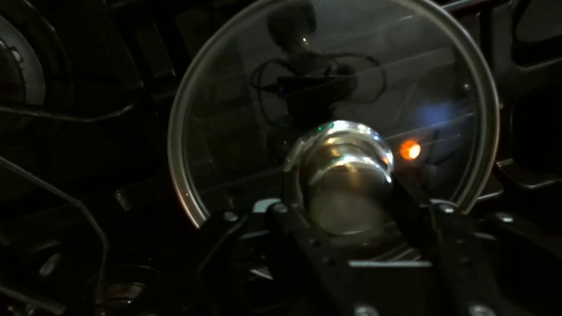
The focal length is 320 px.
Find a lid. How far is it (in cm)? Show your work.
Pixel: (311, 62)
Edge pixels: (171, 115), (496, 98)
Size in the image = √((496 - 171)² + (115 - 98)²) = 325 px
Physical size ≈ 17.4 cm
Distance = focal length × physical size / size in the image = 320 × 17.4 / 325 = 17.1 cm
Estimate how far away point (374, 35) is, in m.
0.171
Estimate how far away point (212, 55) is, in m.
0.163
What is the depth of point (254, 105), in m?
0.189
